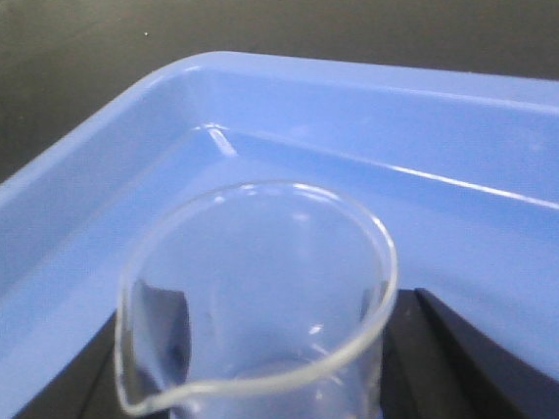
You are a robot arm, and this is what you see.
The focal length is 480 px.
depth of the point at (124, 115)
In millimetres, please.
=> About 219 millimetres from the camera.
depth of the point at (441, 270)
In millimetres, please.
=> About 159 millimetres from the camera.
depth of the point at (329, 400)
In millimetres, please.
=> About 84 millimetres from the camera.
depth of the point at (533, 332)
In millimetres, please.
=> About 139 millimetres from the camera.
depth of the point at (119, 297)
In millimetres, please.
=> About 169 millimetres from the camera.
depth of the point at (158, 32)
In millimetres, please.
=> About 408 millimetres from the camera.
